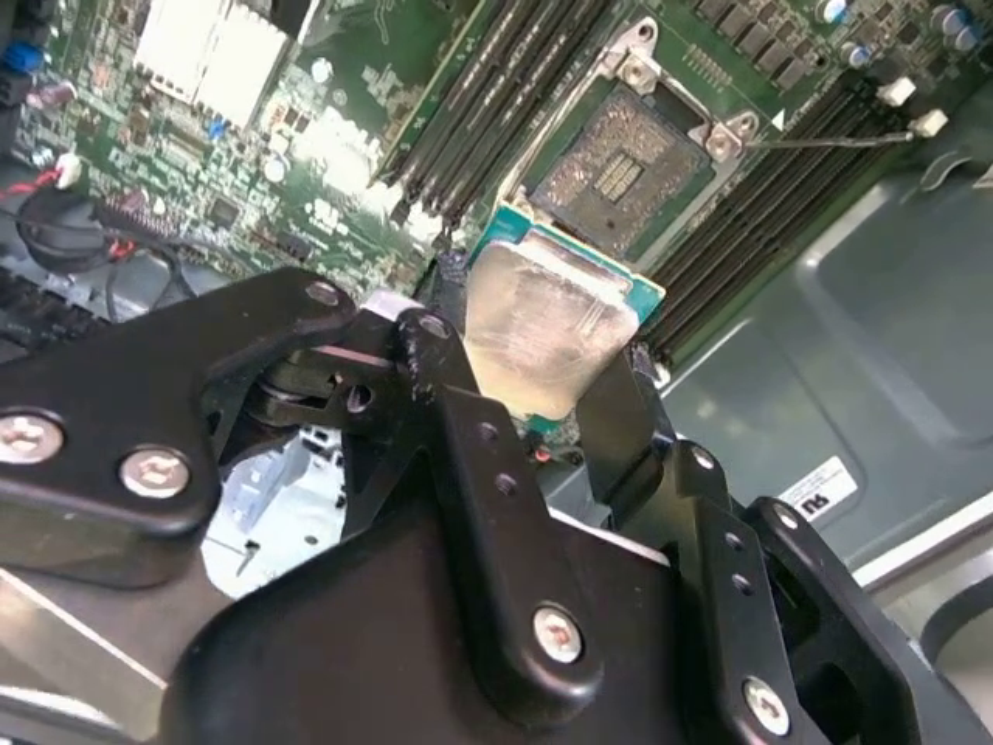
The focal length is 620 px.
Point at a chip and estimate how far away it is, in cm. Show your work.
Position in the image: (629, 162)
Edge pixels: (576, 141), (659, 209)
Size in the image = √((659 − 576)² + (209 − 141)²) = 107 px
Real size ≈ 4.6 cm
Depth = focal length × real size ÷ size in the image = 620 × 4.6 ÷ 107 = 26.7 cm
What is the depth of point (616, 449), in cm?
13.4
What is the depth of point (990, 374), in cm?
18.5
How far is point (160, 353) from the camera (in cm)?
7.5
